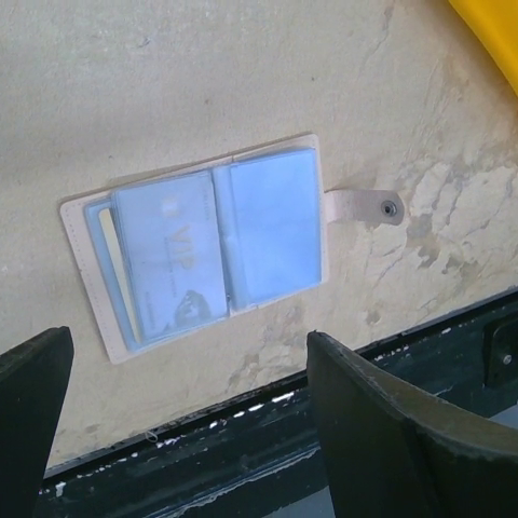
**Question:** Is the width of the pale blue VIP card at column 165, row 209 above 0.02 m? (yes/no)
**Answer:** Yes.

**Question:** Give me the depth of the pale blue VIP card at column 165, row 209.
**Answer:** Around 10.2 in.

